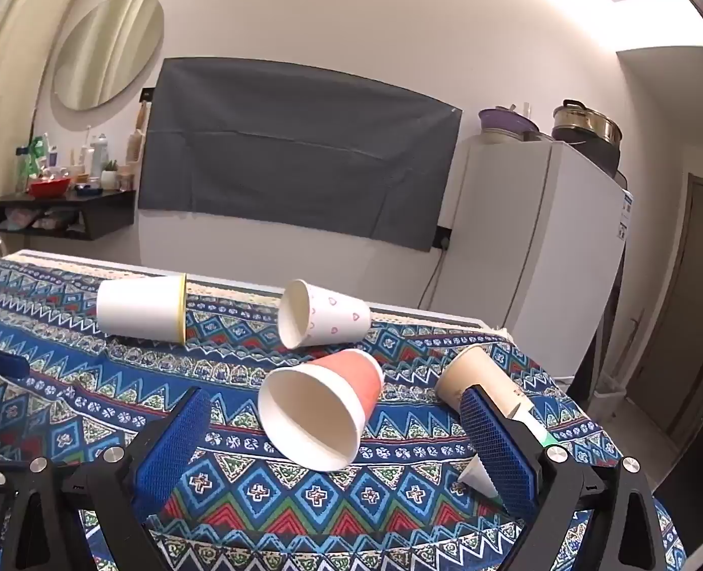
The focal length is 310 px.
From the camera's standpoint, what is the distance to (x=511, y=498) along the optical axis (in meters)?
0.062

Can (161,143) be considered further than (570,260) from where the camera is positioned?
Yes

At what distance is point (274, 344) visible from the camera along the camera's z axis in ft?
1.080

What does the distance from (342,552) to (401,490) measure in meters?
0.067

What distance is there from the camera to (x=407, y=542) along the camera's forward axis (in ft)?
0.455

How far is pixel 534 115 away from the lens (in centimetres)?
104.9

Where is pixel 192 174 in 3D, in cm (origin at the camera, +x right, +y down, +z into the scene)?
(-55.1, -39.9, 94.1)

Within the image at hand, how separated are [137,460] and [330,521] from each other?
0.140 meters

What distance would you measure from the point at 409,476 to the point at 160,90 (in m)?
1.285

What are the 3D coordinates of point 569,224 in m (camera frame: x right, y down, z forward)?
(0.604, -0.174, 0.695)

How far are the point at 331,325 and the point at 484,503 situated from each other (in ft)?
0.736

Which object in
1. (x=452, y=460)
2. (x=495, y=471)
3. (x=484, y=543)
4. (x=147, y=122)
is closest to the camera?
(x=495, y=471)

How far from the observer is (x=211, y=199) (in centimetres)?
98.5

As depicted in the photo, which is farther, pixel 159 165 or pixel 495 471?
pixel 159 165

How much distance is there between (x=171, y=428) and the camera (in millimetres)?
74

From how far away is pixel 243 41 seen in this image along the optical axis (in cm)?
81.2

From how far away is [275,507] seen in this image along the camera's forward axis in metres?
0.147

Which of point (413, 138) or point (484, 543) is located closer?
point (484, 543)

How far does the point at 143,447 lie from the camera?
0.062 meters

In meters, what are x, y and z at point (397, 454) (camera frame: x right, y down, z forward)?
(0.037, 0.130, 0.214)

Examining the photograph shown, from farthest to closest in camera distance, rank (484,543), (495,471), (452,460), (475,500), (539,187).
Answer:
(539,187) > (452,460) > (475,500) > (484,543) > (495,471)

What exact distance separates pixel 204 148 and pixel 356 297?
0.797 meters

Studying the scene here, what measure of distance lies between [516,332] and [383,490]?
0.746m
